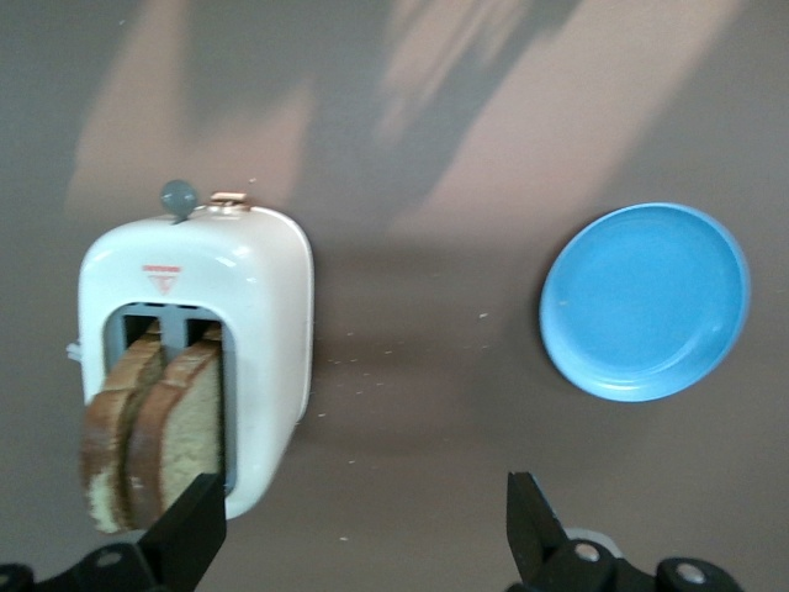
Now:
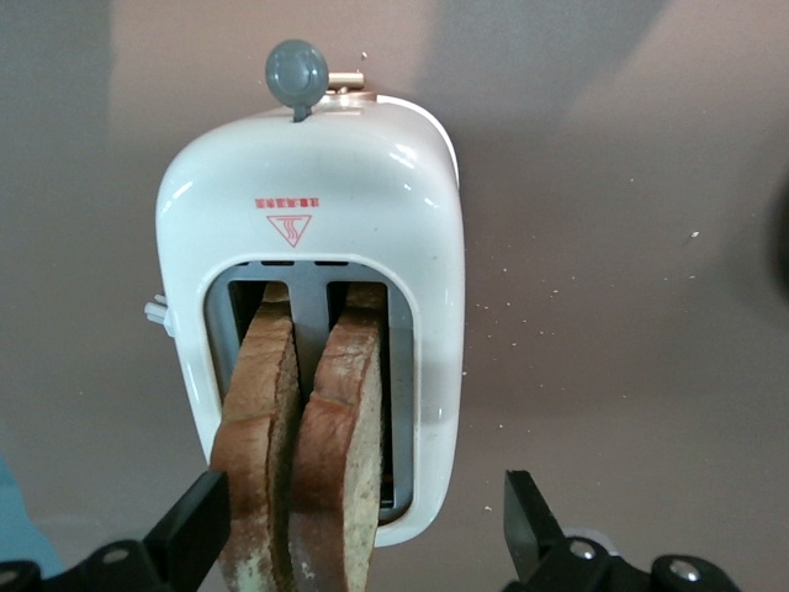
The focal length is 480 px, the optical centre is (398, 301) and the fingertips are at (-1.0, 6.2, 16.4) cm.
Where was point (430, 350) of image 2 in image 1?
[248, 366]
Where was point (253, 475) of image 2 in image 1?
[110, 419]
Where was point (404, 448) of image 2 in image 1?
[233, 438]
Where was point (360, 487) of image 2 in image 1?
[186, 446]
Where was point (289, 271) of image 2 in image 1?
[161, 311]
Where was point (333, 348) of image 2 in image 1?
[180, 357]
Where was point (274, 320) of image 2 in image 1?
[150, 341]
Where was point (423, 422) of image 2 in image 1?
[243, 417]
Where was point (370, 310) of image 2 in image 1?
[216, 341]
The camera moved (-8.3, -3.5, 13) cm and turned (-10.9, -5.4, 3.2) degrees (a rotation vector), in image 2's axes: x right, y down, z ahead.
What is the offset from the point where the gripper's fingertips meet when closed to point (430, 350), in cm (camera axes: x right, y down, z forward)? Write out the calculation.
In image 1: (248, 366)
Lens distortion: small
With the camera's turn undone = (248, 366) rotated by (10.9, 5.4, -3.2) degrees = (299, 281)
Parallax in x = 299 - 430 = -131 px
Pixels from centre = 299 - 398 = -99 px
Depth = (focal length * move right - pixels from centre * move ahead) / parallax = (480 * (-8.3) - (-99) * 13) / (-131) = (-3984 - (-1287)) / (-131) = -2697 / (-131) = 20.6 cm
Right of the camera = (x - centre x) * depth / focal length = (430 - 398) * 20.6 / 480 = 1.4 cm
Down from the camera = (y - centre y) * depth / focal length = (350 - 301) * 20.6 / 480 = 2.1 cm
From the fingertips = (right, down, depth) - fingertips = (1.4, 2.1, 20.6) - (-1.0, 6.2, 16.4) = (2.4, -4.1, 4.2) cm
Between the fingers? no
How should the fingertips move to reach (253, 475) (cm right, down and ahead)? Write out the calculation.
In image 1: (110, 419)
Lens distortion: small
With the camera's turn undone = (110, 419) rotated by (10.9, 5.4, -3.2) degrees = (180, 335)
Parallax in y = 335 - 475 = -140 px
Pixels from centre = 335 - 301 = 34 px
Depth = (focal length * move down - pixels from centre * move ahead) / parallax = (480 * (-3.5) - 34 * 13) / (-140) = (-1680 - 442) / (-140) = -2122 / (-140) = 15.2 cm
Right of the camera = (x - centre x) * depth / focal length = (253 - 398) * 15.2 / 480 = -4.6 cm
Down from the camera = (y - centre y) * depth / focal length = (475 - 301) * 15.2 / 480 = 5.5 cm
From the fingertips = (right, down, depth) - fingertips = (-4.6, 5.5, 15.2) - (-1.0, 6.2, 16.4) = (-3.6, -0.7, -1.2) cm
Between the fingers? maybe
